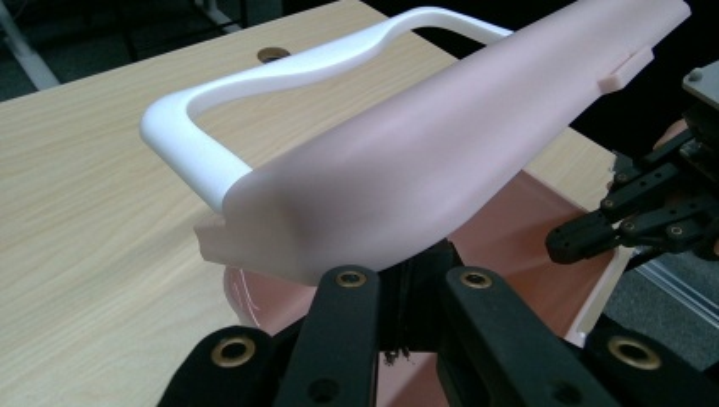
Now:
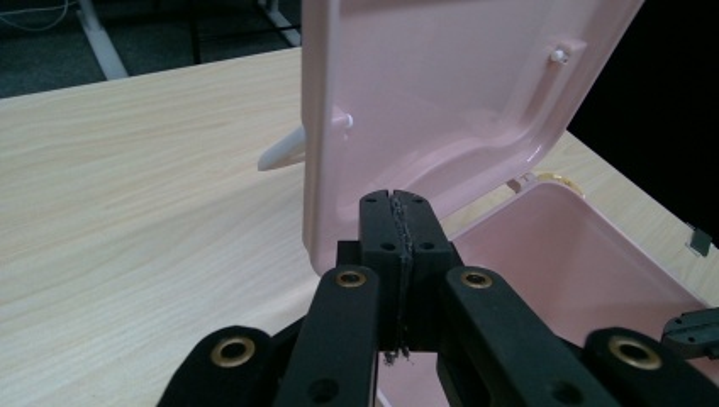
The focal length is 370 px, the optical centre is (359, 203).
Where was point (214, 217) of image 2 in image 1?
[140, 213]
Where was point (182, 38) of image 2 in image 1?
[121, 51]
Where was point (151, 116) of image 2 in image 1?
[67, 126]
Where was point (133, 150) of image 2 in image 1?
[50, 161]
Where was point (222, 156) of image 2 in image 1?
[144, 154]
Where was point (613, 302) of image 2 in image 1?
[517, 227]
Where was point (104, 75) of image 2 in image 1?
hidden
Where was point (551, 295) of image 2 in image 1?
[471, 233]
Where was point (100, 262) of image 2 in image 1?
[25, 272]
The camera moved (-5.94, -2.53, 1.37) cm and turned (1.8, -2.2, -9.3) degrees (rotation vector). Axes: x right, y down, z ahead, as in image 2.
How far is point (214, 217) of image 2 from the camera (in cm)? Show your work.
In image 1: (140, 213)
Lens distortion: small
Corrected for the turn = (140, 213) rotated by (-1.8, 2.2, 9.3) degrees = (159, 191)
Parallax in x = 159 − 214 = -55 px
Pixels from centre = 159 − 359 = -200 px
Depth = (focal length × move right − pixels from centre × move ahead) ÷ parallax = (370 × (-5.94) − (-200) × 1.37) ÷ (-55) = (-2197.8 − (-274)) ÷ (-55) = -1923.8 ÷ (-55) = 35.0 cm
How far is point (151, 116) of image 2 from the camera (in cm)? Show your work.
In image 1: (67, 126)
Lens distortion: small
Corrected for the turn = (67, 126) rotated by (-1.8, 2.2, 9.3) degrees = (106, 97)
Parallax in x = 106 − 151 = -45 px
Pixels from centre = 106 − 359 = -253 px
Depth = (focal length × move right − pixels from centre × move ahead) ÷ parallax = (370 × (-5.94) − (-253) × 1.37) ÷ (-45) = (-2197.8 − (-346.61)) ÷ (-45) = -1851.19 ÷ (-45) = 41.1 cm
